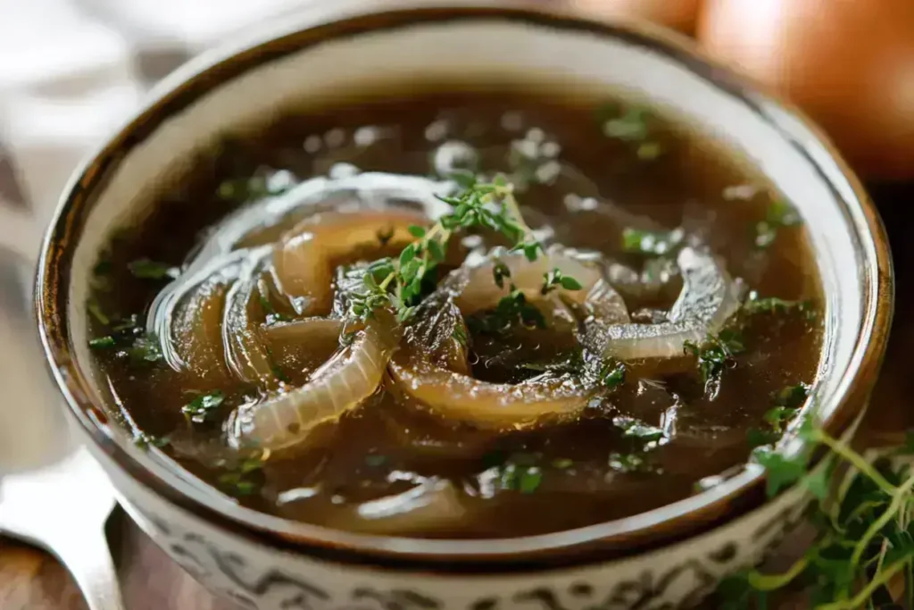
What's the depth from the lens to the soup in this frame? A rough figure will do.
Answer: 26cm
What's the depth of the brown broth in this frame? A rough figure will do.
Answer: 25cm
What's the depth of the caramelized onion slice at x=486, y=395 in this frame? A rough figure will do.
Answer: 25cm
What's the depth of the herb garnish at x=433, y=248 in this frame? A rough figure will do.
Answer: 26cm
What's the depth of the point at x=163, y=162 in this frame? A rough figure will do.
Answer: 30cm
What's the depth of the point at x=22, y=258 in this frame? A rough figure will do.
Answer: 32cm
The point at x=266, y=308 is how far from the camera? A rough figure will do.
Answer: 27cm
